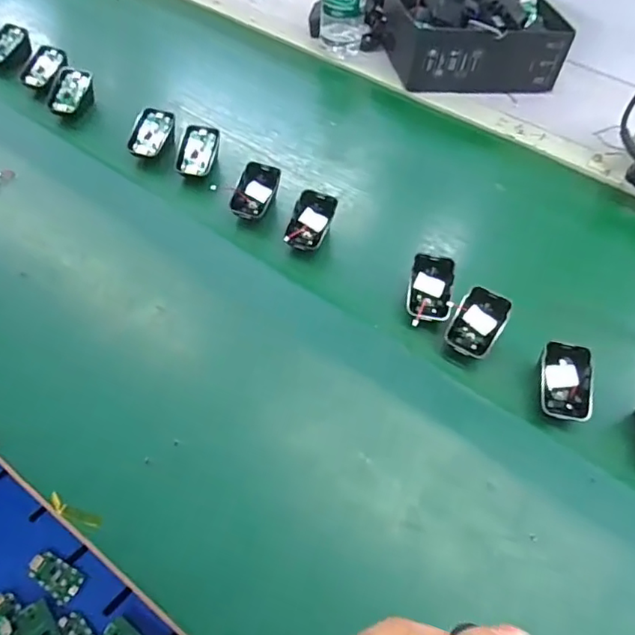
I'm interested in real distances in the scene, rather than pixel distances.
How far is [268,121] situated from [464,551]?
589mm

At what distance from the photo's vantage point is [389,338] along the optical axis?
0.534 m

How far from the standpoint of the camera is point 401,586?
0.401m

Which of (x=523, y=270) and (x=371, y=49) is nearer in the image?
(x=523, y=270)

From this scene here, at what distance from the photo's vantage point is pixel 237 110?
0.749 meters

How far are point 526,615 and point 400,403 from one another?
0.613ft

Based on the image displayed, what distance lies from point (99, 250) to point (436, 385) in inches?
14.76

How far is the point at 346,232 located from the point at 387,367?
188 mm

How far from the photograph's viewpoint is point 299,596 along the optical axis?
0.398 meters

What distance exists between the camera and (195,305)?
537 millimetres

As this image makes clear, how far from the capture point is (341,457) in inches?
17.87

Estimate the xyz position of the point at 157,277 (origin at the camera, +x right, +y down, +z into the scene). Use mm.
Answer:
(-166, -42, 551)

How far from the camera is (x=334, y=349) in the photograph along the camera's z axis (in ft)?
1.724

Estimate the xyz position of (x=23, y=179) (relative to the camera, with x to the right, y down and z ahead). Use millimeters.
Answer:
(-350, -164, 631)

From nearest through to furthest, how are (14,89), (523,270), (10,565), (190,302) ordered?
(190,302)
(10,565)
(523,270)
(14,89)

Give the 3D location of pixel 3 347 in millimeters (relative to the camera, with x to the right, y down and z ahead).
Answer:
(-293, 28, 496)

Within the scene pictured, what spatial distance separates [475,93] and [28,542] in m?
0.853

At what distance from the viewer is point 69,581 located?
0.588 meters

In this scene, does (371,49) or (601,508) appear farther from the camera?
(371,49)

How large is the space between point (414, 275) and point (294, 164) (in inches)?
9.67

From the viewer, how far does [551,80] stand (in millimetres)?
813

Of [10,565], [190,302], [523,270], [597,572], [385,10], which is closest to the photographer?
[597,572]

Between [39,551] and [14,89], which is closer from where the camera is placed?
[39,551]
